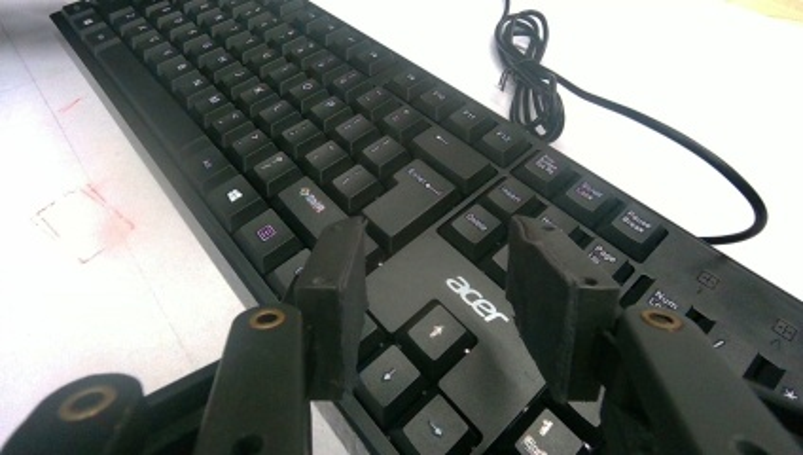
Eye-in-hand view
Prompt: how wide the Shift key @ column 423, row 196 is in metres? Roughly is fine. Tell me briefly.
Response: 0.02 m, roughly.

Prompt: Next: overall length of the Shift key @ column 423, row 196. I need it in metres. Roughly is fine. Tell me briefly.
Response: Probably 0.04 m.

